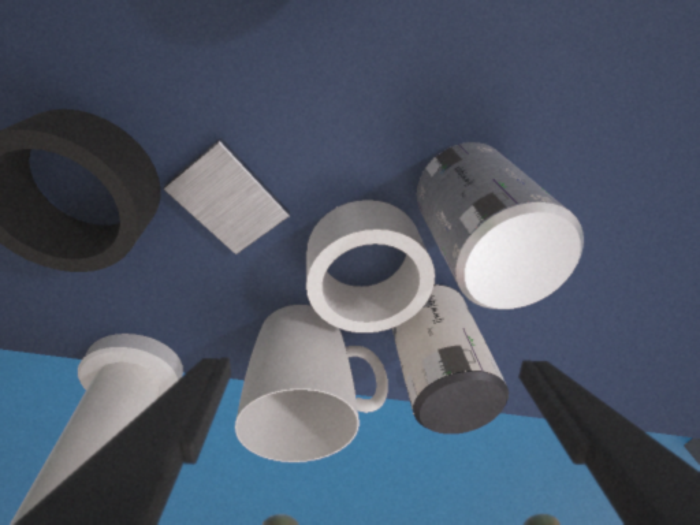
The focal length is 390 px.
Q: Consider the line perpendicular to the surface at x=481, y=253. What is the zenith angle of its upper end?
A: 0°
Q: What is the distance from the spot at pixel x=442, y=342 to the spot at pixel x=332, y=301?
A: 9.3 centimetres
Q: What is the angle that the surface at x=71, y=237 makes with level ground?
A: 90°
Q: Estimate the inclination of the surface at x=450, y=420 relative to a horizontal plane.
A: 0°
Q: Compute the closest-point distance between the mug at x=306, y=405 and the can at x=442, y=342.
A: 1.6 centimetres
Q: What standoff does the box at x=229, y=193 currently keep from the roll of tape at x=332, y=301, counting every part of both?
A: 2.5 centimetres
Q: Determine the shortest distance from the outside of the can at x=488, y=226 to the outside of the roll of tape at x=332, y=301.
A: 1.0 centimetres
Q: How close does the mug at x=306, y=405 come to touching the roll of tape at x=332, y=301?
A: 1.8 centimetres
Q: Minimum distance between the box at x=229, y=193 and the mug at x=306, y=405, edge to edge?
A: 7.2 centimetres
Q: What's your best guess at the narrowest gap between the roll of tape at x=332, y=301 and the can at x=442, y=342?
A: 1.1 centimetres
